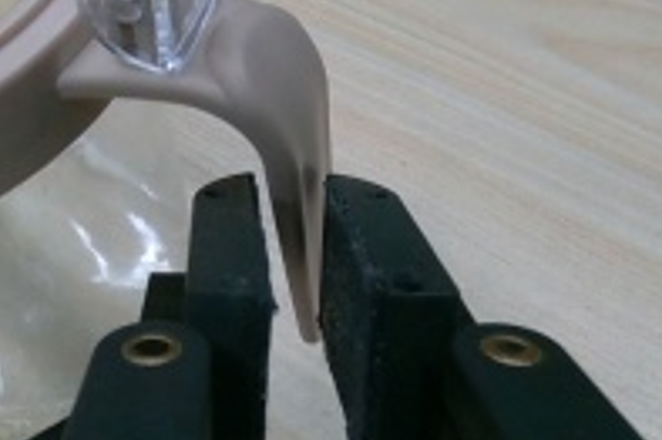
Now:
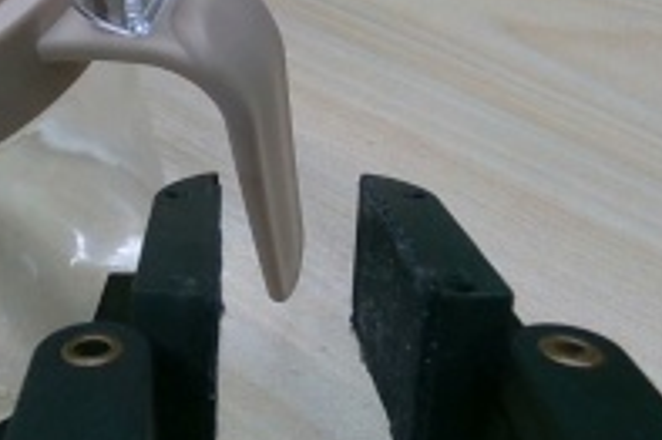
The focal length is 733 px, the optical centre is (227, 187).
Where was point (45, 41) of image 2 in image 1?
[65, 78]
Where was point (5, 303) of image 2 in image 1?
[19, 332]
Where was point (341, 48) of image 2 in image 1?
[371, 61]
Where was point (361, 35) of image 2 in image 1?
[392, 46]
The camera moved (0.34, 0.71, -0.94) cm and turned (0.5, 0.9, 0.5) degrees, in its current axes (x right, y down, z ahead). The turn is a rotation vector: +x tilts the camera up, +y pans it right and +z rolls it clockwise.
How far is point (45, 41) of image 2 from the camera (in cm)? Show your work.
Match in image 1: (65, 78)
Lens distortion: small
With the camera's turn undone = (65, 78) rotated by (-0.5, -0.9, -0.5) degrees = (52, 86)
Parallax in y = 86 - 41 = 45 px
Pixels from centre = 86 - 187 = -101 px
Depth = (focal length · move down - pixels from centre · move ahead) / parallax = (733 · 0.71 - (-101) · (-0.94)) / 45 = (520.43 - 94.94) / 45 = 425.49 / 45 = 9.5 cm
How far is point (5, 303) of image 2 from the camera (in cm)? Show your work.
Match in image 1: (19, 332)
Lens distortion: small
With the camera's turn undone = (19, 332) rotated by (-0.5, -0.9, -0.5) degrees = (7, 341)
Parallax in y = 341 - 303 = 38 px
Pixels from centre = 341 - 187 = 154 px
Depth = (focal length · move down - pixels from centre · move ahead) / parallax = (733 · 0.71 - 154 · (-0.94)) / 38 = (520.43 - (-144.76)) / 38 = 665.19 / 38 = 17.5 cm
